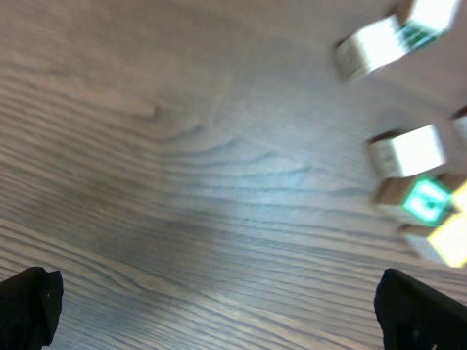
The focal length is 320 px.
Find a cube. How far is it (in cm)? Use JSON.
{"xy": [406, 154], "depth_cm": 23.3}
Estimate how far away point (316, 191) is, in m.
0.257
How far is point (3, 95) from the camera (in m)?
0.242
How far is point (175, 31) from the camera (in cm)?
25.3
